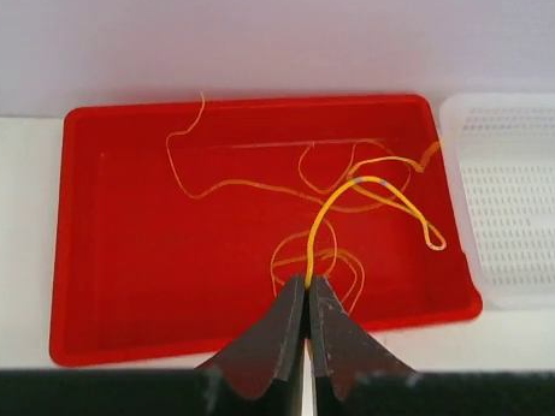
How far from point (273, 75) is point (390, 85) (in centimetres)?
14.9

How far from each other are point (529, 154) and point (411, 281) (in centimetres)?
27.0

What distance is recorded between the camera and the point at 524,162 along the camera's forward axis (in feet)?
2.147

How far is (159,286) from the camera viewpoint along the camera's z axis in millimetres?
552

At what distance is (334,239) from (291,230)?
5.4 centimetres

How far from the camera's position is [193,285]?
0.554 meters

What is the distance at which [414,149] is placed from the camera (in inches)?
24.00

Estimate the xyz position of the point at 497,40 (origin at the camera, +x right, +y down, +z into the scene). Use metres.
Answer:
(0.249, -0.191, 0.527)

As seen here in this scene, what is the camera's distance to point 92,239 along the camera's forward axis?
55.4 centimetres

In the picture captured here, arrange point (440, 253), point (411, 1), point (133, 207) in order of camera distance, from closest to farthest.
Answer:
point (411, 1) < point (440, 253) < point (133, 207)

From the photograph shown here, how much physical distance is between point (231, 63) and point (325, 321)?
0.500 metres

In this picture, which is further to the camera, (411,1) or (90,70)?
(90,70)

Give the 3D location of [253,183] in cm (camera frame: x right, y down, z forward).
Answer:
(-3.5, -3.1, 61.6)

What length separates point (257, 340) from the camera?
0.090m

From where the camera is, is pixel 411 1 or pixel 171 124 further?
pixel 171 124

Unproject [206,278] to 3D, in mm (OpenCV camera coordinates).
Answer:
(-88, 85, 559)

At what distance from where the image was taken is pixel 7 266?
1.839 ft

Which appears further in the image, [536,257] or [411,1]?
[536,257]

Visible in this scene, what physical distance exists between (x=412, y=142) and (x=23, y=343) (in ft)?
1.717

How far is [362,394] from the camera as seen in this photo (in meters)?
0.031

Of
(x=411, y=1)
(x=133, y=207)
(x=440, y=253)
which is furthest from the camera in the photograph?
(x=133, y=207)

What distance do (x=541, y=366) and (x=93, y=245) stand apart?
55.6 cm

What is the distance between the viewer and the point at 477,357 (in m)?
0.540
